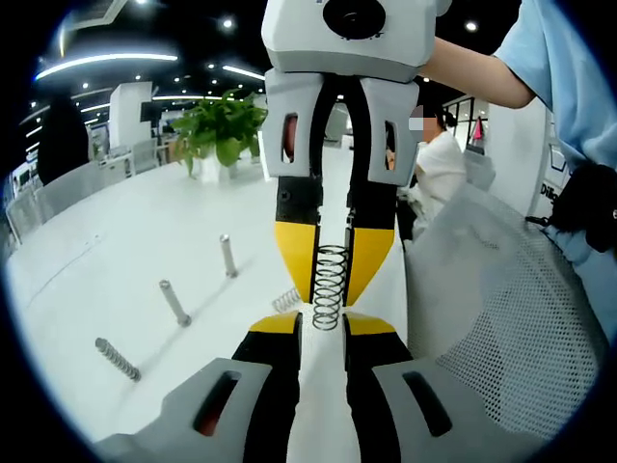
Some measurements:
Along the camera's viewing axis, the spot at 469,115 is 2294 millimeters out.
The scene depth at the spot at 259,366 is 58 millimeters.
A straight line from the spot at 259,366 to the spot at 424,213 would be 1003 millimeters long.
Of the spot at 454,213 and the spot at 424,213, the more remote from the camera is the spot at 424,213.
The estimated distance from the spot at 296,105 to the spot at 394,139 is 52 millimeters.
Taking depth into account, the spot at 469,115 and the spot at 454,213 are 3607 millimeters apart.
